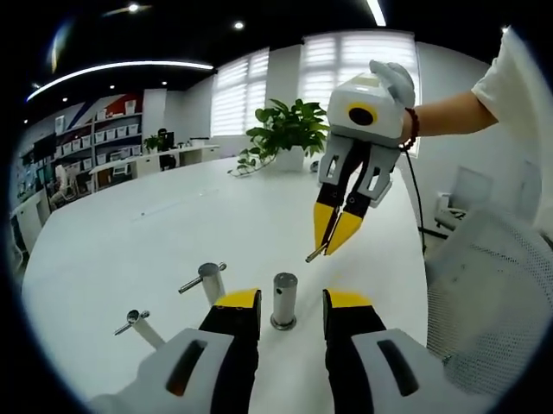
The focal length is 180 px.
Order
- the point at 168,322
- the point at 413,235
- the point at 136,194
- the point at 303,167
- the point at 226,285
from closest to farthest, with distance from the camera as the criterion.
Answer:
1. the point at 168,322
2. the point at 226,285
3. the point at 413,235
4. the point at 136,194
5. the point at 303,167

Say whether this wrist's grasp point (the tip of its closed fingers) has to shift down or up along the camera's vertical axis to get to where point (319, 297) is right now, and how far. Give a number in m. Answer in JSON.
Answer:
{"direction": "down", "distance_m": 0.046}

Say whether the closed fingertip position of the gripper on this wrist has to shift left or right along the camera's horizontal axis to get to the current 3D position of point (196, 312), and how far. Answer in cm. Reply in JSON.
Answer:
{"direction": "left", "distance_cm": 10.4}

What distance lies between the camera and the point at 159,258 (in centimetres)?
23.0

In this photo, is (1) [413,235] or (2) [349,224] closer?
(2) [349,224]

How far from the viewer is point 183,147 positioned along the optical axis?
3160mm

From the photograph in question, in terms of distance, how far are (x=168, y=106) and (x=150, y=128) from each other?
0.865 meters

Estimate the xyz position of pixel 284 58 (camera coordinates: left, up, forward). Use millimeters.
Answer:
(49, 2541, 2261)

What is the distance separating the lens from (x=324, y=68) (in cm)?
204.3

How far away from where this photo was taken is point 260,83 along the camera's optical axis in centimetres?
273.4

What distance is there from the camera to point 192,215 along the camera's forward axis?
1.246ft

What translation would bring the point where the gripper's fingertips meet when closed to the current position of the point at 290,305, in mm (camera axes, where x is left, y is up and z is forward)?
(1, -28, 32)

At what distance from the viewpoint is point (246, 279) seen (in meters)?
0.218

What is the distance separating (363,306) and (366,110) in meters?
0.142

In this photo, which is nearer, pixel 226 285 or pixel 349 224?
pixel 349 224

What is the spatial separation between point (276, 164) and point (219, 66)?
4.301m

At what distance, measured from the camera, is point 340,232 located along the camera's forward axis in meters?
0.166

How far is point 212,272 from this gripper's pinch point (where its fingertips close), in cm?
7.2

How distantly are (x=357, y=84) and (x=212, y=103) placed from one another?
463.8cm

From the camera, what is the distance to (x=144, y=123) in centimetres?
335.8

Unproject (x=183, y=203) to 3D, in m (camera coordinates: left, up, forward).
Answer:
(0.285, 0.018, 0.442)

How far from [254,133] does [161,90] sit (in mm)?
5285

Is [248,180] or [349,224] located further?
[248,180]

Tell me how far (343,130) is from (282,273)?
0.492 ft

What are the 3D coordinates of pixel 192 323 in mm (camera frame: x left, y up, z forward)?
(100, -120, 144)

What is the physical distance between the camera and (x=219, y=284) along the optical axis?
0.144m

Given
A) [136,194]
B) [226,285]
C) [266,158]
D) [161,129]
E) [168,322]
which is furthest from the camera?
[161,129]
